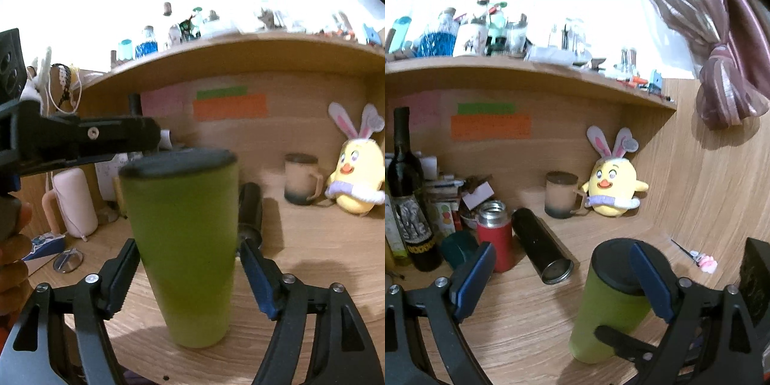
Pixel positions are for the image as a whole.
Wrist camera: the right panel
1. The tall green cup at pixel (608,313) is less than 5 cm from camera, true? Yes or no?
no
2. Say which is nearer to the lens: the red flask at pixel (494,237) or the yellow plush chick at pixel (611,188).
the red flask
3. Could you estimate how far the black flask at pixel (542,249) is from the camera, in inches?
roughly 12.3 in
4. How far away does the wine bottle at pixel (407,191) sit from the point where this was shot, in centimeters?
roughly 19.6 cm
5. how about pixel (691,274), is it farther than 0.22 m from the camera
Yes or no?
yes
